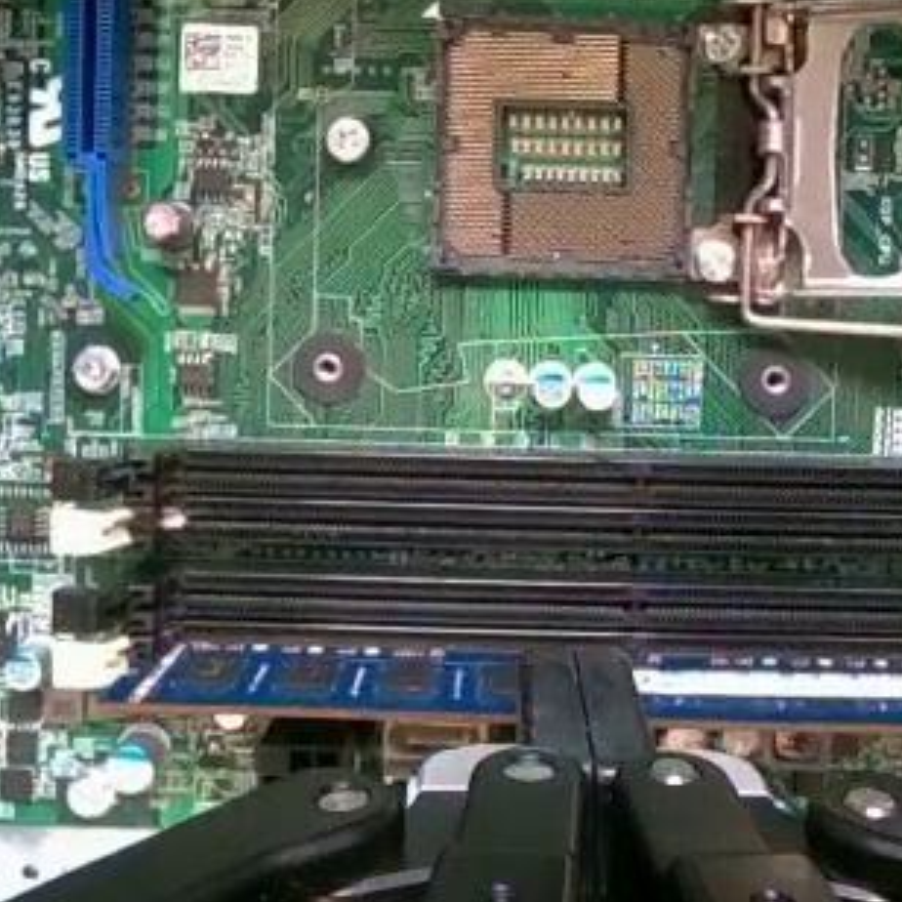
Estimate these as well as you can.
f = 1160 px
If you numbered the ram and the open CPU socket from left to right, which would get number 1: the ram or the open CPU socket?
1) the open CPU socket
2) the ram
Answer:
2
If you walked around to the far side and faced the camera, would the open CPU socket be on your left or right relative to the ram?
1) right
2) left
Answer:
2
